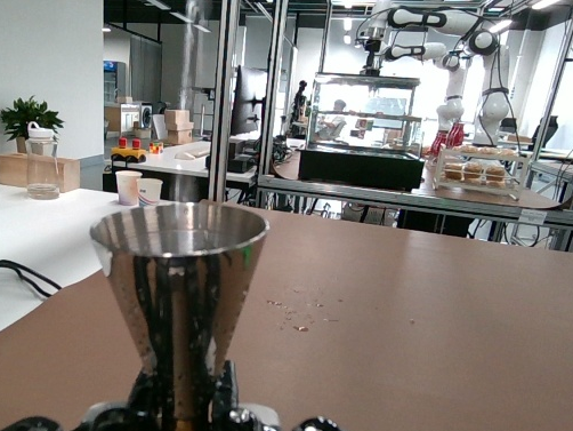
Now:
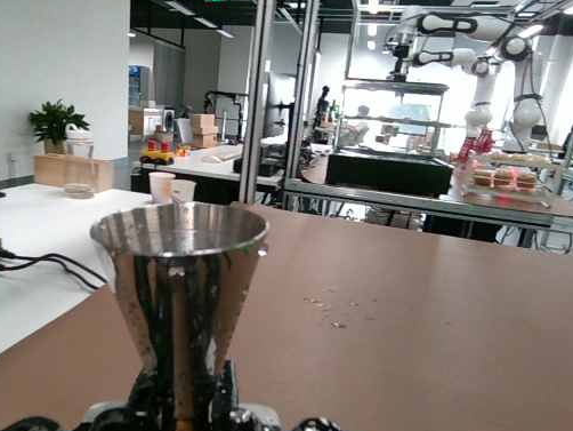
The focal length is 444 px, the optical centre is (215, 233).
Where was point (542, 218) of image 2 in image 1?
[511, 211]
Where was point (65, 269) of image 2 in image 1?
[18, 275]
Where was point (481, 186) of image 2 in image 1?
[452, 180]
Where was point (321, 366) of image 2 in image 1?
[279, 373]
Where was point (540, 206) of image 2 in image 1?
[509, 198]
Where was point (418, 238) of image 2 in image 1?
[388, 234]
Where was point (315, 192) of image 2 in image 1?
[290, 188]
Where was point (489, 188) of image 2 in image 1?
[459, 181]
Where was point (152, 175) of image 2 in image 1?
[118, 174]
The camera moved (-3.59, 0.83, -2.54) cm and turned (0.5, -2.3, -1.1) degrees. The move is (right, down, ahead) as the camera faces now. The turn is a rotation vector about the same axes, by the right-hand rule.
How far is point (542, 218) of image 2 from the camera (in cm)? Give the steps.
Same point in image 1: (511, 211)
Lens distortion: small
Without the rotation = (511, 211) rotated by (-0.5, 2.3, 1.1) degrees = (538, 220)
Disparity in x = 538 - 542 = -4 px, too small to triangulate
Estimated depth ≈ 160.1 cm
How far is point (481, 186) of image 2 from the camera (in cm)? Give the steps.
Same point in image 1: (452, 180)
Lens distortion: small
Without the rotation = (452, 180) rotated by (-0.5, 2.3, 1.1) degrees = (476, 188)
Disparity in x = 476 - 481 = -5 px, too small to triangulate
Estimated depth ≈ 185.4 cm
